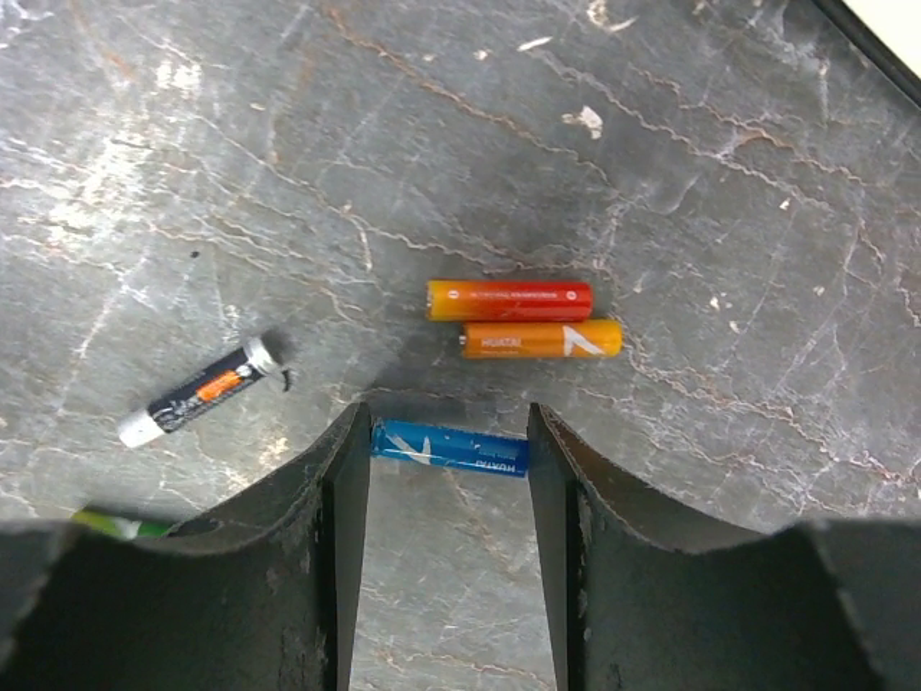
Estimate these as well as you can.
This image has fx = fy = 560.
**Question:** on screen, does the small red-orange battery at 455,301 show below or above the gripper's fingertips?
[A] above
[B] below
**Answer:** A

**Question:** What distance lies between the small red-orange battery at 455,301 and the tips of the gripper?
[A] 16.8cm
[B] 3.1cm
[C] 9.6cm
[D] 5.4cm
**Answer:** B

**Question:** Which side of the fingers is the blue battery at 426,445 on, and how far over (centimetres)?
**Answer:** 0.6cm left.

